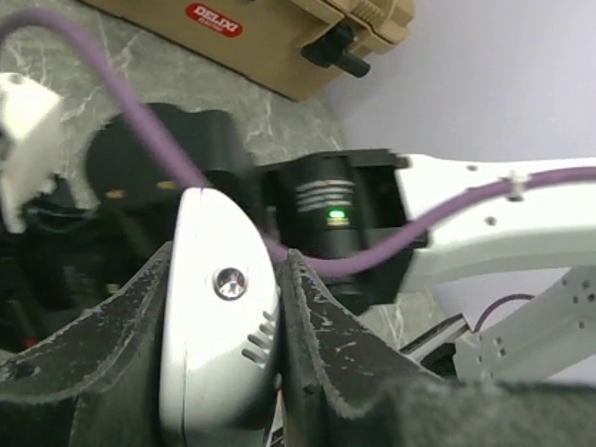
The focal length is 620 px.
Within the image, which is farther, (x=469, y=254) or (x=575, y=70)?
(x=575, y=70)

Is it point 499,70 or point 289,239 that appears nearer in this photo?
point 289,239

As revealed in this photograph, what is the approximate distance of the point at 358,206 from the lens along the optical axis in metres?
0.32

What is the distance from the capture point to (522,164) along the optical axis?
0.34 m

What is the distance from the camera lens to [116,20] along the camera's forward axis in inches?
27.42

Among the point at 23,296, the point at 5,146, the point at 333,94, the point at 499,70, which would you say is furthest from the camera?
the point at 333,94

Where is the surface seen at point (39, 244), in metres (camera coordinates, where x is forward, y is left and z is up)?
(0.314, 0.135, -0.011)

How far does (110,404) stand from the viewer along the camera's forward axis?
0.07m

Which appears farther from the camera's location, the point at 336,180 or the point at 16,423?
the point at 336,180

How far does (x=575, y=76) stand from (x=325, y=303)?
0.79 m

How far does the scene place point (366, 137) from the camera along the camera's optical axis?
0.97 metres

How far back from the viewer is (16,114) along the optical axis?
28.6cm

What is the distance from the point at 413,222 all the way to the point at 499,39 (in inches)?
24.19

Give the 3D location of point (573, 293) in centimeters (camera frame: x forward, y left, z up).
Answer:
(46.5, -20.0, -5.0)

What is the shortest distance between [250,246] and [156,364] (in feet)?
0.09

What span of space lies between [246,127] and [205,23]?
13.9 centimetres

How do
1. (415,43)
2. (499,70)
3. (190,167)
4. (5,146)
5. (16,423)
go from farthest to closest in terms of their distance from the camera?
1. (415,43)
2. (499,70)
3. (5,146)
4. (190,167)
5. (16,423)

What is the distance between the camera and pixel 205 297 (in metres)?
0.10

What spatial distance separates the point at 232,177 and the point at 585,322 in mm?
318

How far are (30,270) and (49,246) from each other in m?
0.01

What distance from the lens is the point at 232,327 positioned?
10.3 centimetres

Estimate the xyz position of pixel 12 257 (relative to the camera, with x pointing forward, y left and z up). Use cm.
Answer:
(30.3, 14.4, -1.7)

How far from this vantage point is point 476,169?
33.6 centimetres
